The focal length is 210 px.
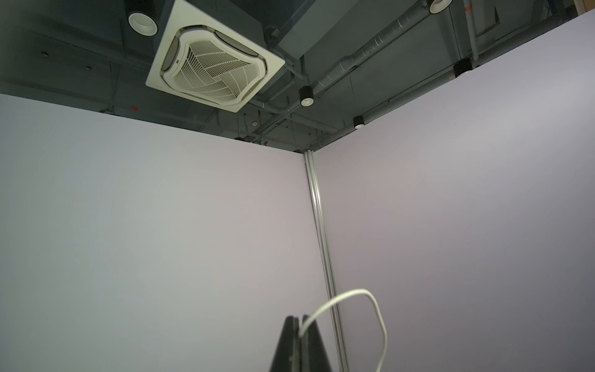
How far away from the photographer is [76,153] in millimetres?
432

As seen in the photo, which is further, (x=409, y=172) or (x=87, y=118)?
(x=409, y=172)

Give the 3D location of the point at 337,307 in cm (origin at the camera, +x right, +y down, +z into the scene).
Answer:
(16.6, 41.0, 87.2)

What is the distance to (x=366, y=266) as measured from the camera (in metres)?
0.774

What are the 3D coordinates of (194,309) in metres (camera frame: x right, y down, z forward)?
(-0.264, 0.254, 0.531)

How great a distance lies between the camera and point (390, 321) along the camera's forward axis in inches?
28.30

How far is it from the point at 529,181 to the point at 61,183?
3.275 feet

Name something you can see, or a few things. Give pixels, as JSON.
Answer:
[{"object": "white cable", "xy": [354, 291]}]

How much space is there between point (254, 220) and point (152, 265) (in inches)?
11.82

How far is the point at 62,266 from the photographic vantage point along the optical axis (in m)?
0.388

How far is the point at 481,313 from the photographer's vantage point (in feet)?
1.795

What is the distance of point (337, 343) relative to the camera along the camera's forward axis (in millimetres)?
859

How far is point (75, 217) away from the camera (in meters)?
0.412

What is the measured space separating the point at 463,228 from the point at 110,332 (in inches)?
33.88

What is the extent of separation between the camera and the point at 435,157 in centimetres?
60.7

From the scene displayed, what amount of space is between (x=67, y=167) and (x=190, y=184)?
0.762 ft

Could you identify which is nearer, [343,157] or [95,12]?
[343,157]

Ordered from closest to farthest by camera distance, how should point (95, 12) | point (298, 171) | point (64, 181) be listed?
point (64, 181)
point (298, 171)
point (95, 12)
